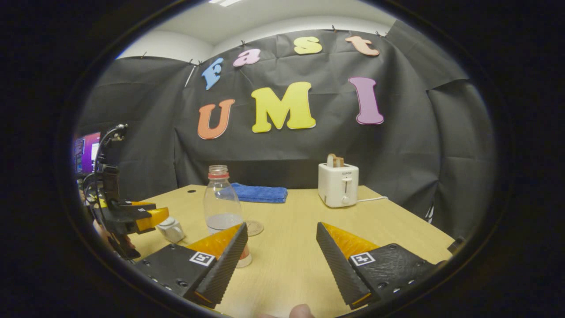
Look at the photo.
Checking: how far is the surface at [267, 139] from my camera right now? Tell me briefly.
Answer:
0.694 metres.
Tell me the distance from the camera to the surface at [269, 91]. Tell me briefly.
Answer:
Close to 0.673 metres.
Depth to the surface at [197, 224], please. Tell me briefly.
Answer:
About 0.346 metres from the camera.
Find the depth of the surface at [333, 195]. Tell me briefly.
Answer:
It's about 0.426 metres away.
is the surface at [264, 85] more distant from the lens than the surface at [171, 151]
(yes/no)
Answer:
No.
From the camera, how far is the surface at [221, 261]? Tell me briefly.
Answer:
Somewhere near 0.070 metres.
Find the real distance, not the image one, between the surface at [171, 151] and the surface at [197, 224]. Tell me briefly.
Answer:
roughly 0.871 metres
